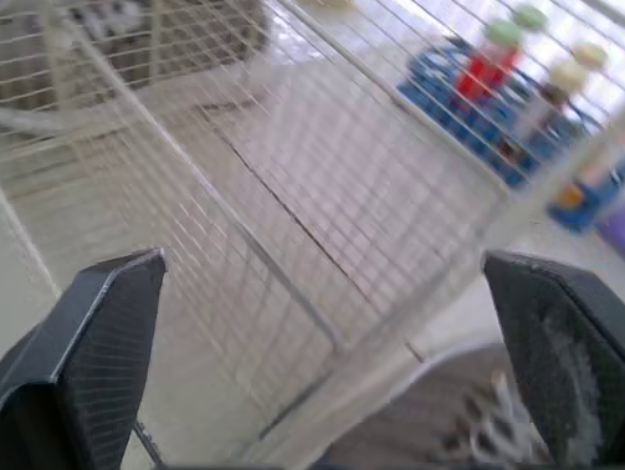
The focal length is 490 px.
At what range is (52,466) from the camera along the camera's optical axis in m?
0.06

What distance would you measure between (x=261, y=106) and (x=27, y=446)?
1.431ft

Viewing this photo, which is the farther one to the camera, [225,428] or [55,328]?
[225,428]

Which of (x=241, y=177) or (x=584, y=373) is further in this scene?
(x=241, y=177)

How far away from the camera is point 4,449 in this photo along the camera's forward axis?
5.5 cm

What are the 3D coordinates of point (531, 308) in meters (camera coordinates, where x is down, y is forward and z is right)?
(0.013, 0.086, 0.038)

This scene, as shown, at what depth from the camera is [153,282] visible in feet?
0.32

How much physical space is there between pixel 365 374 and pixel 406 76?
1.091 ft

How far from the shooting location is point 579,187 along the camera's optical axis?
1.527 ft

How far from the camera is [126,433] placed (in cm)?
7.9

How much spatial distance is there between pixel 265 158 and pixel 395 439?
25.5 cm

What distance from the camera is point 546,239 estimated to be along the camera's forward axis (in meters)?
0.47

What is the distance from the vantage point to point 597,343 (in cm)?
6.8

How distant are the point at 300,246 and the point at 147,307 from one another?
0.935 feet

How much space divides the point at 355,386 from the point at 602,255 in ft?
1.01

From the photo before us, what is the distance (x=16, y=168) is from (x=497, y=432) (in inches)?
14.91

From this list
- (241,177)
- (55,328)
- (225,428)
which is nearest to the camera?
(55,328)

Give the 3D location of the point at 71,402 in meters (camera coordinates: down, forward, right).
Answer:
(0.022, 0.061, -0.031)

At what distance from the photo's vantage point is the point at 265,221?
1.259 ft

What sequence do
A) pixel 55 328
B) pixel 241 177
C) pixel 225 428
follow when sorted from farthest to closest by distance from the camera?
pixel 241 177
pixel 225 428
pixel 55 328

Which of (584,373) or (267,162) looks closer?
(584,373)

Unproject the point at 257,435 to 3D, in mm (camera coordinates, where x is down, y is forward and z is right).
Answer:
(115, 274, -31)

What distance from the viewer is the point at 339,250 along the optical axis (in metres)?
0.38
